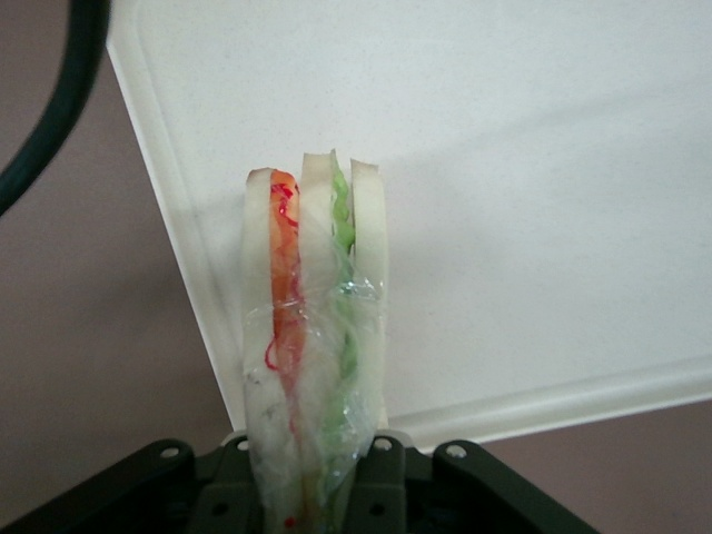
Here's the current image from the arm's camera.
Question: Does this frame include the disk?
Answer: No

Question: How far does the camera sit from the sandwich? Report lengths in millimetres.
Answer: 116 mm

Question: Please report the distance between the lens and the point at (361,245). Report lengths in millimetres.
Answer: 135 mm

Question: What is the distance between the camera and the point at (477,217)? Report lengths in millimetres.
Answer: 215 mm

